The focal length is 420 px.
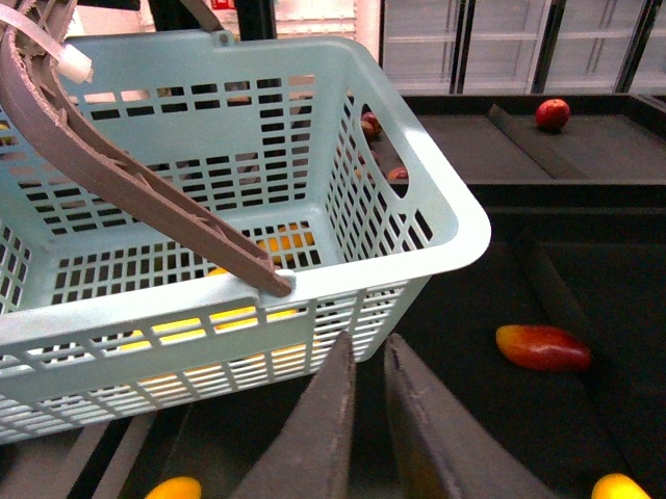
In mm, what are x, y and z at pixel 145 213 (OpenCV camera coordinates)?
(-62, -14, 136)

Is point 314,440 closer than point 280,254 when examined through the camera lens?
Yes

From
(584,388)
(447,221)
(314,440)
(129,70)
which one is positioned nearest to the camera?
(314,440)

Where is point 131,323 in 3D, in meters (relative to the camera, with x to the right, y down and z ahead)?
(-0.085, 0.029, 0.175)

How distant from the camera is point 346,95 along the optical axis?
1.289 ft

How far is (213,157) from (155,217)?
312 mm

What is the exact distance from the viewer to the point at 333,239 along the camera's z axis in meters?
0.467

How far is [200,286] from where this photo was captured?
0.183 meters

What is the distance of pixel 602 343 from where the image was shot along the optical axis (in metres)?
0.554

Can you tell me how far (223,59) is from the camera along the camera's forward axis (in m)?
0.370

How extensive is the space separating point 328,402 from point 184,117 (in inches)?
15.17

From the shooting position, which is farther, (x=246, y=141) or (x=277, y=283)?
(x=246, y=141)

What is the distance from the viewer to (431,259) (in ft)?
0.698

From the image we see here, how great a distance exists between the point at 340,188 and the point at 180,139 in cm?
16.6

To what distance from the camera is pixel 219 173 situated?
0.457 meters

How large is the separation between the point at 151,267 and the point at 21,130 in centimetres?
34.7

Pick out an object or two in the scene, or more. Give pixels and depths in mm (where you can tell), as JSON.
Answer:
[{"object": "red apple", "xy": [552, 113]}, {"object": "red-yellow mango", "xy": [543, 348], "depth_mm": 567}]

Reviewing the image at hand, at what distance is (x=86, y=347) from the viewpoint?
20.7 centimetres
